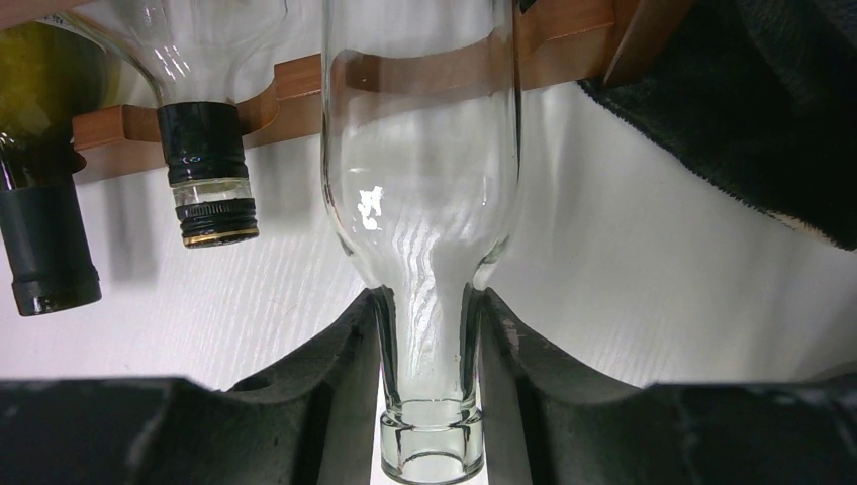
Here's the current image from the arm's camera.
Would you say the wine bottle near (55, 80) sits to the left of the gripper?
Yep
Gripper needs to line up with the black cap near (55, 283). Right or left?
Left
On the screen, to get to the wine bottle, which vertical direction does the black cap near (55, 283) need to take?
Up
